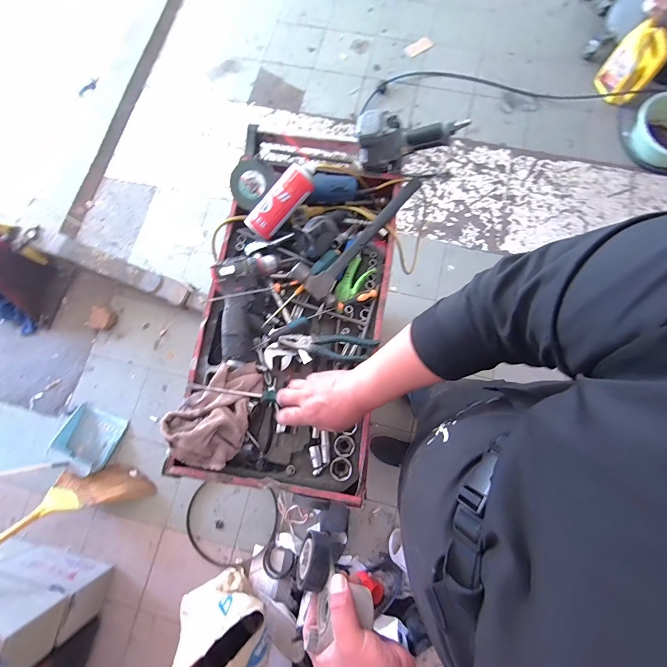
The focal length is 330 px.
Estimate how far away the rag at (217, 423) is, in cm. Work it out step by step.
Opposite edges: (171, 458), (263, 376)
Physical size across the line of sight ≈ 23.1 cm
Size in pixels = √((263 − 171)² + (458 − 376)²) = 123 px
Depth = focal length × physical size / size in pixels = 330 × 23.1 / 123 = 62.0 cm
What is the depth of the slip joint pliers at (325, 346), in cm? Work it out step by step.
Opposite edges: (275, 342), (374, 350)
Physical size across the line of sight ≈ 19.7 cm
Size in pixels = √((374 − 275)² + (350 − 342)²) = 99 px
Depth = focal length × physical size / size in pixels = 330 × 19.7 / 99 = 65.7 cm
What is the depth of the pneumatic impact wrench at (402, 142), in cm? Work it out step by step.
Opposite edges: (359, 115), (466, 126)
Physical size across the line of sight ≈ 23.2 cm
Size in pixels = √((466 − 359)² + (126 − 115)²) = 108 px
Depth = focal length × physical size / size in pixels = 330 × 23.2 / 108 = 70.9 cm
